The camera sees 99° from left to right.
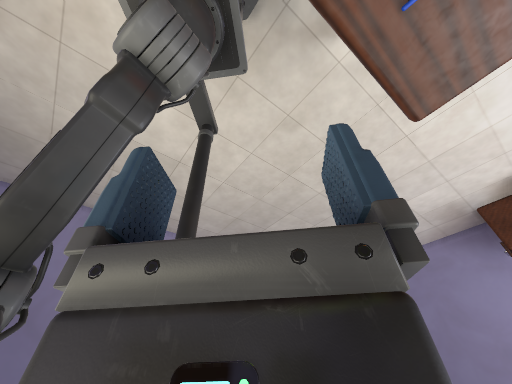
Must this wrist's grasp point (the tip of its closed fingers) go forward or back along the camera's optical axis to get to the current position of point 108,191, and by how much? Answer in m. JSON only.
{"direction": "back", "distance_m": 0.031}

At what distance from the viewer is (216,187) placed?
2062 mm

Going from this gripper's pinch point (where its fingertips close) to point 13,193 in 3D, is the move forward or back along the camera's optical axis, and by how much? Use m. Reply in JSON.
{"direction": "forward", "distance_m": 0.056}

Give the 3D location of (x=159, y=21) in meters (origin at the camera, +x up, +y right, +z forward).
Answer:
(0.183, -0.103, 0.237)

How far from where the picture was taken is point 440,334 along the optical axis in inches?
102.95

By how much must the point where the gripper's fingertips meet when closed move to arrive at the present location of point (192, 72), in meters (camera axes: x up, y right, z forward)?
(0.129, -0.070, 0.140)

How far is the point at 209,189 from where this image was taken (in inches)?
81.94

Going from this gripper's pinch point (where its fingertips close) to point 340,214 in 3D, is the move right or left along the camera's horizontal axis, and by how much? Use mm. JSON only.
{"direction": "right", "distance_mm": 49}

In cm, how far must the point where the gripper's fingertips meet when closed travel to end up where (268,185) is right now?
193.5

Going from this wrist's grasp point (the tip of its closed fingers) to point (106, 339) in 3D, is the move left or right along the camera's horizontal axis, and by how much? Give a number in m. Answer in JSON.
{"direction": "left", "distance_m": 0.029}

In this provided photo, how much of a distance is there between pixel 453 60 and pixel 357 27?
0.282 metres

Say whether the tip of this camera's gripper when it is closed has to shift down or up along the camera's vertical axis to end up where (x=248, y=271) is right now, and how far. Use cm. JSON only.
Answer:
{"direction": "down", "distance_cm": 4.0}

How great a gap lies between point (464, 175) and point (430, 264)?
1507 millimetres

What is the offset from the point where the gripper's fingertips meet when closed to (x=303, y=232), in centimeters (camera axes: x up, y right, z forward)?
(-3.0, 2.2, -6.3)

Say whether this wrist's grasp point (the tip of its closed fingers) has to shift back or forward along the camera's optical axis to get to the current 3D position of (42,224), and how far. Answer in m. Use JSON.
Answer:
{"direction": "forward", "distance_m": 0.071}

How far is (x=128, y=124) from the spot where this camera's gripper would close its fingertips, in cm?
17.7

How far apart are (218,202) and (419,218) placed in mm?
2315

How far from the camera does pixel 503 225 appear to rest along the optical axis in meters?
2.210

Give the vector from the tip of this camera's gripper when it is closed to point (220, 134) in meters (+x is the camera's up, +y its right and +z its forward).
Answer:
(0.404, -0.252, 1.489)

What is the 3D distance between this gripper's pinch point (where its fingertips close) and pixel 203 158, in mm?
358
